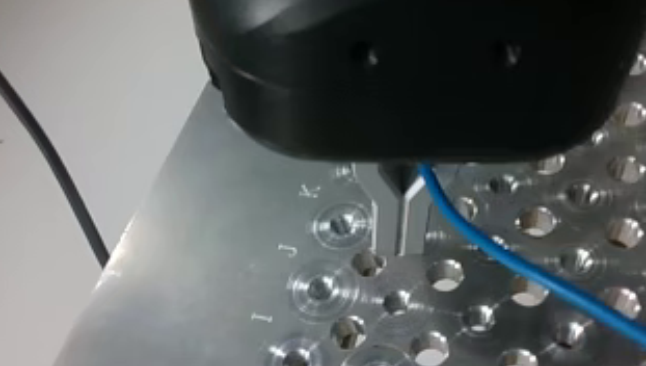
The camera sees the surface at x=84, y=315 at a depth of 17.1 centimetres.
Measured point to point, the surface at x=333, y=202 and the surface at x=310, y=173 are 1.3 centimetres apart.
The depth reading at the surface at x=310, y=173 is 18.5 centimetres.
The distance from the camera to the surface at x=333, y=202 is 17.7 centimetres.
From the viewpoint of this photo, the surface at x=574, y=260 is 15.2 centimetres away.
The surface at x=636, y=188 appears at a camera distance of 16.1 centimetres.
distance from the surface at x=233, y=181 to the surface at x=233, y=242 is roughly 2.1 centimetres
